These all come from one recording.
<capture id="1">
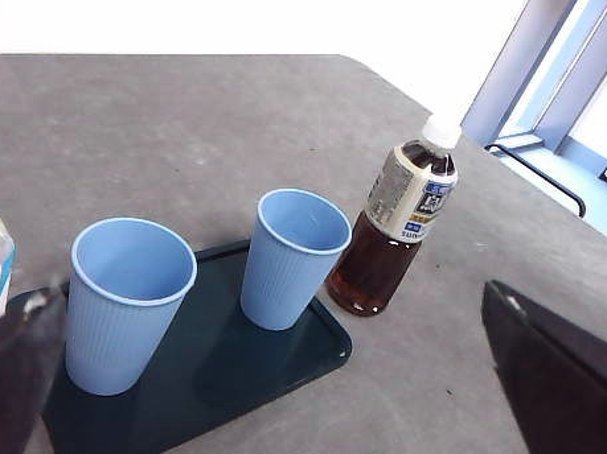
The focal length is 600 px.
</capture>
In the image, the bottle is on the right.
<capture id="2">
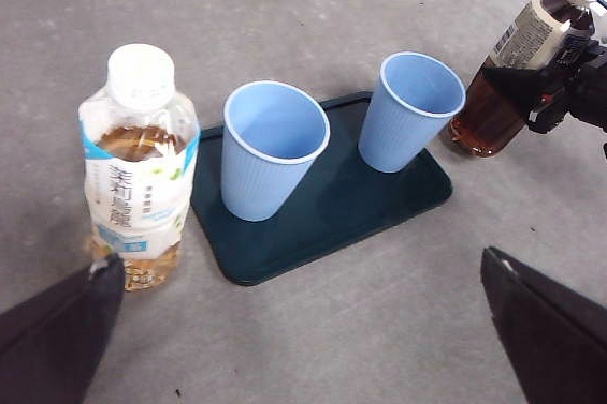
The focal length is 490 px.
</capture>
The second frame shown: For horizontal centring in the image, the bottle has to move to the right.
